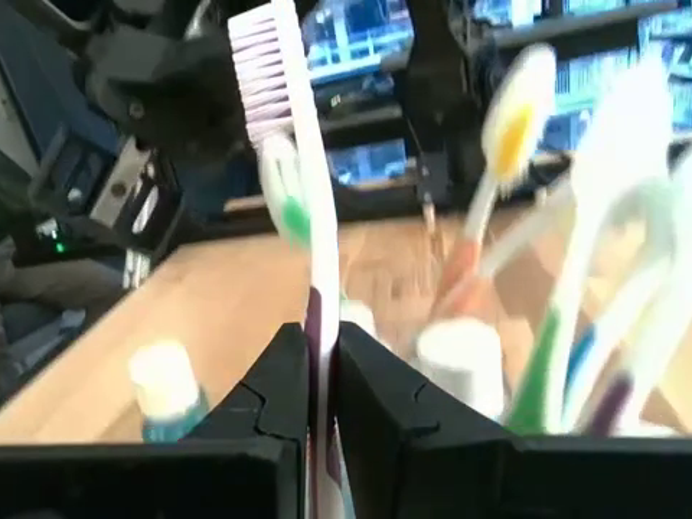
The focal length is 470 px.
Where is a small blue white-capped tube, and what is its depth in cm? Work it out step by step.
Location: (169, 389)
Opposite edges: (137, 398), (198, 385)
Size in pixels = √((198 - 137)² + (398 - 385)²) = 62 px
Real size ≈ 2.2 cm
Distance = focal length × real size / size in pixels = 470 × 2.2 / 62 = 16.7 cm
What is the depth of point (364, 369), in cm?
7.9
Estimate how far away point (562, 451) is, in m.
0.035
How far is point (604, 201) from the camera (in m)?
0.090
